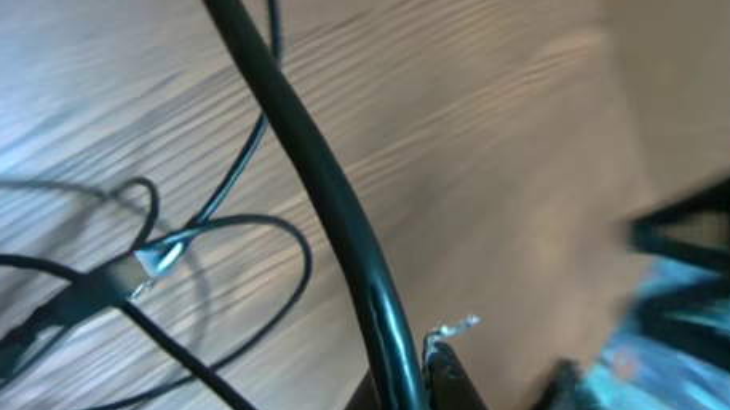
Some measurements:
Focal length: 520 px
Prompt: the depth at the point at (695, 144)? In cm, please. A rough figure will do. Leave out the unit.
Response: 79

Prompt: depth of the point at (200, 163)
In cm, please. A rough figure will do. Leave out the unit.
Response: 38

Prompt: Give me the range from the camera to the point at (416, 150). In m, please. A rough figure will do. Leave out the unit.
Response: 0.51

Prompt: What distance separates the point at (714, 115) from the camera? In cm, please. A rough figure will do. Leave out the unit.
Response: 75

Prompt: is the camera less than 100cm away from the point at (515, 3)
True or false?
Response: true

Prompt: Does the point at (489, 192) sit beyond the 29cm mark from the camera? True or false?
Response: true

